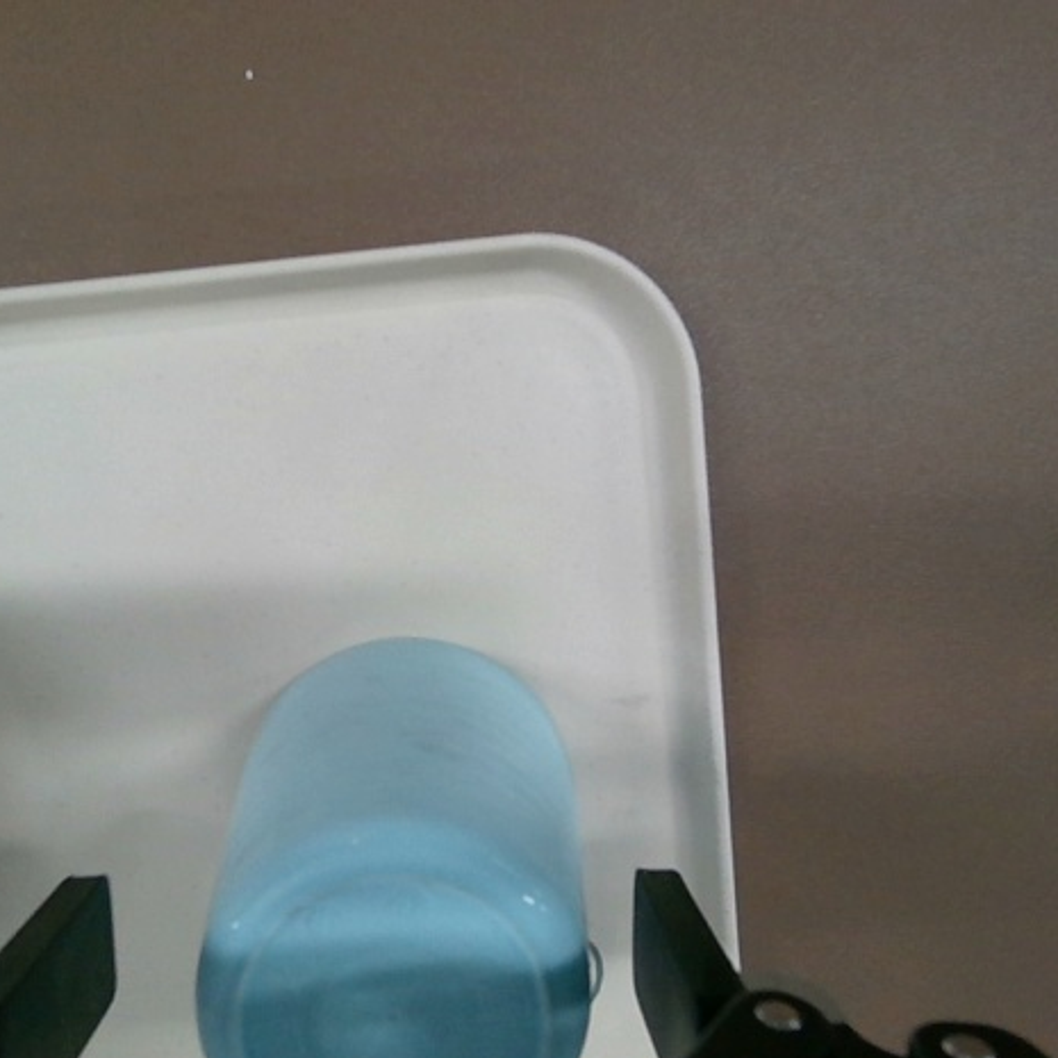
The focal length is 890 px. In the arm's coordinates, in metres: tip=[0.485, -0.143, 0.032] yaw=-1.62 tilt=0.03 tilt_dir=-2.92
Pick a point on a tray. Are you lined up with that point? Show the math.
Tray: at (89, 510)
Where the gripper would land: (377, 889)
Offset right in the picture ≈ -0.063 m
Offset up in the picture ≈ 0.069 m
Picture right, in the arm's axes = (cos(yaw), sin(yaw)) = (cos(-1.62), sin(-1.62)) = (-0.049, -0.999)
Picture up, in the arm's axes = (-sin(yaw), cos(yaw)) = (0.999, -0.049)
Move = offset right × picture right + offset up × picture up = -0.063 × (-0.049, -0.999) + 0.069 × (0.999, -0.049) = (0.072, 0.060) m
New position = tip + move = (0.485, -0.143) + (0.072, 0.060) = (0.557, -0.083) m
Distance to move = √(0.072² + 0.060²) = 0.094 m
Lined up (within 0.02 m)? 0.094 ≥ 0.02, so no
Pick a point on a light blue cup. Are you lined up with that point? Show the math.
Light blue cup: at (397, 938)
Where the gripper would land: (377, 889)
Offset right in the picture ≈ 0.006 m
Offset up in the picture ≈ 0.016 m (as if seen from straight overhead; perspective puts the point's pixel below the landing spot)
Picture right, in the arm's axes = (cos(yaw), sin(yaw)) = (cos(-1.62), sin(-1.62)) = (-0.049, -0.999)
Picture up, in the arm's axes = (-sin(yaw), cos(yaw)) = (0.999, -0.049)
Move = offset right × picture right + offset up × picture up = 0.006 × (-0.049, -0.999) + 0.016 × (0.999, -0.049) = (0.016, -0.007) m
New position = tip + move = (0.485, -0.143) + (0.016, -0.007) = (0.501, -0.150) m
Distance to move = √(0.016² + (-0.007)²) = 0.017 m
Lined up (within 0.02 m)? 0.017 < 0.02, so yes
